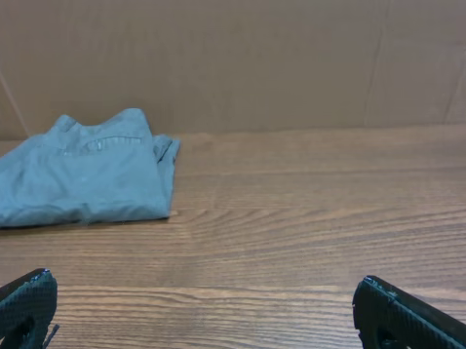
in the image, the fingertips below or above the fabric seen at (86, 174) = below
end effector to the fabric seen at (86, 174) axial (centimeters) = 32.2
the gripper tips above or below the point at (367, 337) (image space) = above
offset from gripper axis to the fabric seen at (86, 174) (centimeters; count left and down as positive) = [16.7, 11.8]
